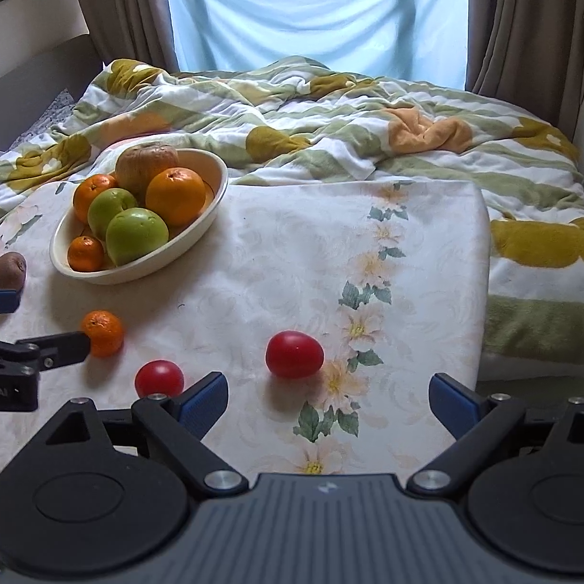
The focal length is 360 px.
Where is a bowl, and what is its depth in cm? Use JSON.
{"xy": [203, 162], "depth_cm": 34.4}
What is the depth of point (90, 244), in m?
0.261
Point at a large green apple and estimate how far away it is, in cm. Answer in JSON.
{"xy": [136, 233], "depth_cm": 24.3}
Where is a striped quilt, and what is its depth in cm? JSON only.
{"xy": [293, 121], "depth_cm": 85.8}
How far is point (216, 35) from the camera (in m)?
1.243
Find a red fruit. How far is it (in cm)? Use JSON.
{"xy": [293, 353], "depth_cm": 20.4}
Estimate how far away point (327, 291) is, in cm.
25.7
